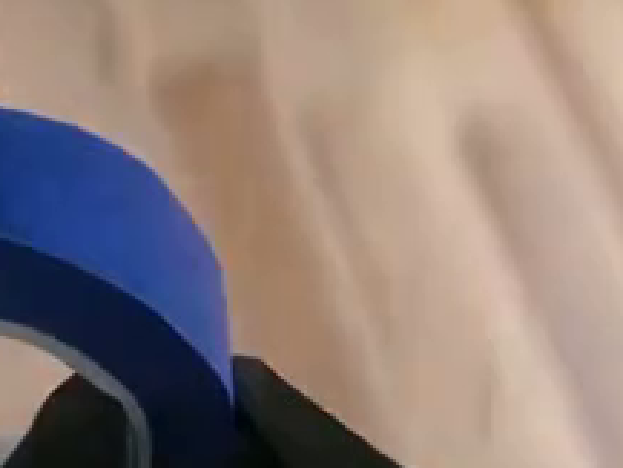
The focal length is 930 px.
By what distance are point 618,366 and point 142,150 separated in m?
0.160

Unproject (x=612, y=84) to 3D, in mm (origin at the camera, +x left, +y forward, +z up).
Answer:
(-99, 349, 51)

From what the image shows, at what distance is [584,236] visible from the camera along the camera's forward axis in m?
0.325

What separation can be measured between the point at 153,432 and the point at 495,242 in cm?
23.5

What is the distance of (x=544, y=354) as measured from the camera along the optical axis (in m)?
0.307

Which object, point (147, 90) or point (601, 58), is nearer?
point (147, 90)

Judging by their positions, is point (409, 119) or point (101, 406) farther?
point (409, 119)

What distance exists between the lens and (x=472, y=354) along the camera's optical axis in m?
0.300

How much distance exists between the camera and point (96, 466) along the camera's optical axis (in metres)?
0.075

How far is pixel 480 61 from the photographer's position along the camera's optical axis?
13.27 inches

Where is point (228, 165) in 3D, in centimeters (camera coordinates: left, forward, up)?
(2.7, 29.8, 2.2)

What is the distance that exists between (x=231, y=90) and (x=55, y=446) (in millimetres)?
237

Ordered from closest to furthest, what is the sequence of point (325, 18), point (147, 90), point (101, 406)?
1. point (101, 406)
2. point (147, 90)
3. point (325, 18)

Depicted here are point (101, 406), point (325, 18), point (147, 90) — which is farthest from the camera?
point (325, 18)

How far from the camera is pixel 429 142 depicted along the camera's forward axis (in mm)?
321

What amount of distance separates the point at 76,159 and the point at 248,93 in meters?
0.211

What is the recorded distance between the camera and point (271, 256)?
291 millimetres

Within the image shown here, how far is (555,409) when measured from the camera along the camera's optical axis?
302 millimetres

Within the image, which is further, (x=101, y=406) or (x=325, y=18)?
(x=325, y=18)

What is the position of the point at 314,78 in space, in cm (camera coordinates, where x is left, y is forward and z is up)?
(0.1, 31.7, 5.1)

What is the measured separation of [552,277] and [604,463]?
0.058 m

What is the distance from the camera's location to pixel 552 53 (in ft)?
1.137
